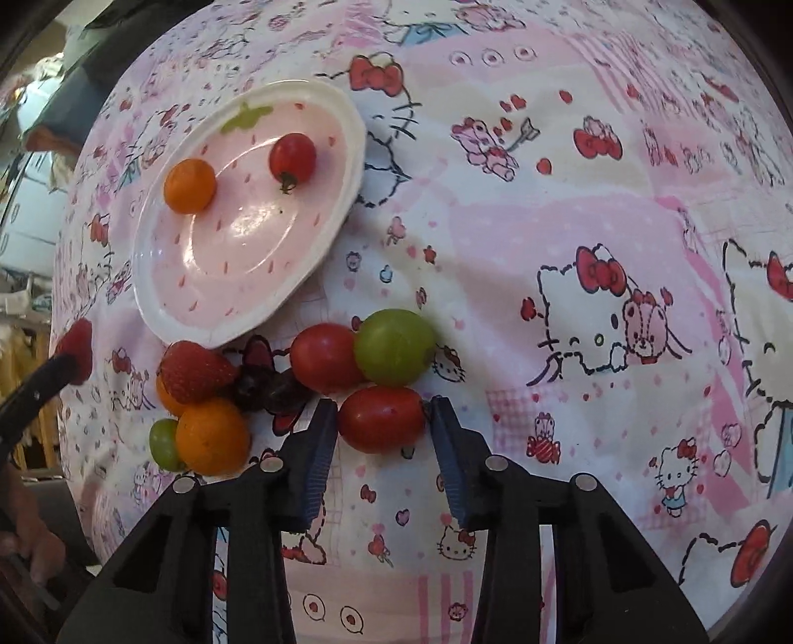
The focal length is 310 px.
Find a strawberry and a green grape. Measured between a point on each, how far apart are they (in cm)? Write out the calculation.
Strawberry: pixel (194, 372), depth ~ 12.5 cm
Green grape: pixel (394, 354), depth ~ 11.7 cm
Offset in the image plane ~ 9.6 cm
Depth offset = 12.5 - 11.7 = 0.8 cm
Distance = sqrt(offset in the image plane**2 + depth offset**2) = sqrt(9.6**2 + 0.8**2) = 9.6 cm
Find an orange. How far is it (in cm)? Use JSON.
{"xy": [213, 436], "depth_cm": 12.3}
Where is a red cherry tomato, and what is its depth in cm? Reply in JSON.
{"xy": [382, 419], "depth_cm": 11.5}
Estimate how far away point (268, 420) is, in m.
0.146
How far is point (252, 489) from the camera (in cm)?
6.6
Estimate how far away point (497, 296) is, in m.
0.114
